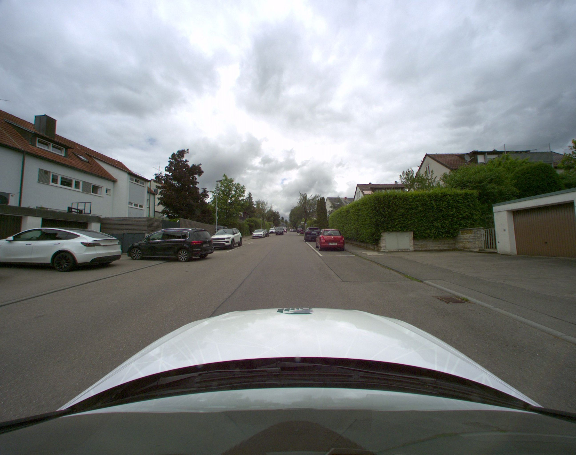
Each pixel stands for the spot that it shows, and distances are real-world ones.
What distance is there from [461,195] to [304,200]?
111ft

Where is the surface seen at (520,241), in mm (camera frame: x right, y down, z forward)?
(10866, 708, 10242)

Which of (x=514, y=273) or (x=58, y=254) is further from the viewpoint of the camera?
(x=58, y=254)

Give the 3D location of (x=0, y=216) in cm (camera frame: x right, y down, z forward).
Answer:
(-1286, -42, 950)

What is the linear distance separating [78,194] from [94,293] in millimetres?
18687

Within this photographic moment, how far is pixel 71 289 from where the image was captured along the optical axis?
612 centimetres

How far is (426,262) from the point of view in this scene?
915 centimetres

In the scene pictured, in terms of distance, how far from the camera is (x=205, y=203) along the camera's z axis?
33.1m

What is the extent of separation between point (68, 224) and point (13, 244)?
470cm

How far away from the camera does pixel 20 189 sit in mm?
14521

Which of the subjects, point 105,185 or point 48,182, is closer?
point 48,182

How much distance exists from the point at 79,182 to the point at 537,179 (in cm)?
3468

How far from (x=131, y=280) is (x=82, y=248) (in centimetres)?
330

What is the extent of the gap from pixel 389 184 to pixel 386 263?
49441mm

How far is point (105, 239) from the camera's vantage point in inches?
350

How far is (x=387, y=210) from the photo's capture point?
527 inches

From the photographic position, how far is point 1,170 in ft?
44.8

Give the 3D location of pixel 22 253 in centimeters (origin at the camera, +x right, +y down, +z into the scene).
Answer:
(-1015, 101, 812)

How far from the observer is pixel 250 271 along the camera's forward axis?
7.88 meters

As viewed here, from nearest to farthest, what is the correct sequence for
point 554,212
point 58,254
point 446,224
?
point 58,254 < point 554,212 < point 446,224

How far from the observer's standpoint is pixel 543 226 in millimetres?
9298

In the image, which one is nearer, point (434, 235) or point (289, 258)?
point (289, 258)

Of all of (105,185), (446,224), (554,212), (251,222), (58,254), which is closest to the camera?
(58,254)
